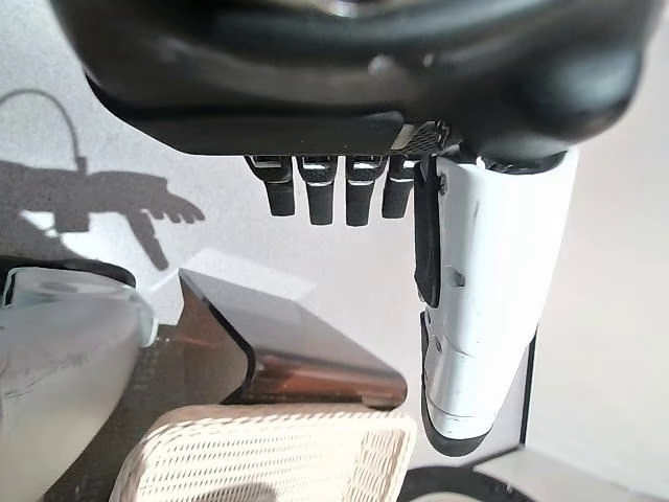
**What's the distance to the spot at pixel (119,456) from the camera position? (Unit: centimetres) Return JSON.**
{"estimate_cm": 52.9}

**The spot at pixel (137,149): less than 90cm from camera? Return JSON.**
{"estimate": true}

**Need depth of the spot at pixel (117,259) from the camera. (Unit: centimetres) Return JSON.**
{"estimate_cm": 54.3}

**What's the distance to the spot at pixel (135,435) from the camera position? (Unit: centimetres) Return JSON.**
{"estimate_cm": 54.4}

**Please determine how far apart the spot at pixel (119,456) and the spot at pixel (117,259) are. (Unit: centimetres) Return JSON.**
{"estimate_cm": 30.9}

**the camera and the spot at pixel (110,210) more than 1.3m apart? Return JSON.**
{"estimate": false}

